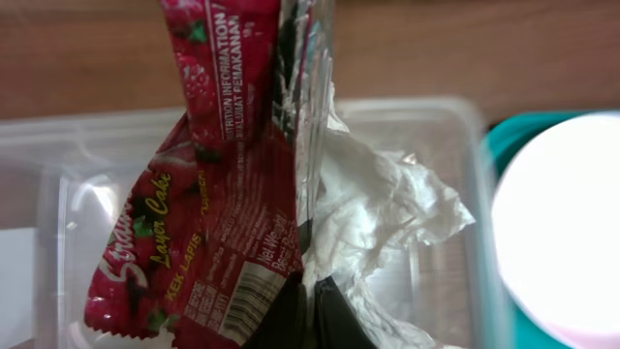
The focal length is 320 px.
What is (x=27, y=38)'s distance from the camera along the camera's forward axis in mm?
289

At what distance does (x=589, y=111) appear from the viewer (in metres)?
0.272

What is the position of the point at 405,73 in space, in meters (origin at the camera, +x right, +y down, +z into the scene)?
(0.084, -0.091, 0.279)

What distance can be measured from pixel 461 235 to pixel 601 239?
0.368 feet

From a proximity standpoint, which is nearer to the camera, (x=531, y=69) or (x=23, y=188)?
(x=23, y=188)

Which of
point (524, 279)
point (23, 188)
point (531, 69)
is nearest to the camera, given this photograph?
point (23, 188)

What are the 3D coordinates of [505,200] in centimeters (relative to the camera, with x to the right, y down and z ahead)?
(16.1, 2.0, 25.9)

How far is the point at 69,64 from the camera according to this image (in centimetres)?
28.6

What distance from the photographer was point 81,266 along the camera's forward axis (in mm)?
256

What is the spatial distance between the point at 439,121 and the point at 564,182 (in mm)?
115

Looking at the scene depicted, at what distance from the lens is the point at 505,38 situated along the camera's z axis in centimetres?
28.1

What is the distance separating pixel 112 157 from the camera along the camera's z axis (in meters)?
0.260

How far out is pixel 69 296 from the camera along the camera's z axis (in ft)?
0.836

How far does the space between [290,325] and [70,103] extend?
32.2 cm

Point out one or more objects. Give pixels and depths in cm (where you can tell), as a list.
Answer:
- tub (455, 127): 27.3 cm
- red snack wrapper (204, 195)
- crumpled white napkin (387, 213)

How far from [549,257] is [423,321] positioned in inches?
4.57

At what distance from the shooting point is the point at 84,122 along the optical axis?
27.8cm
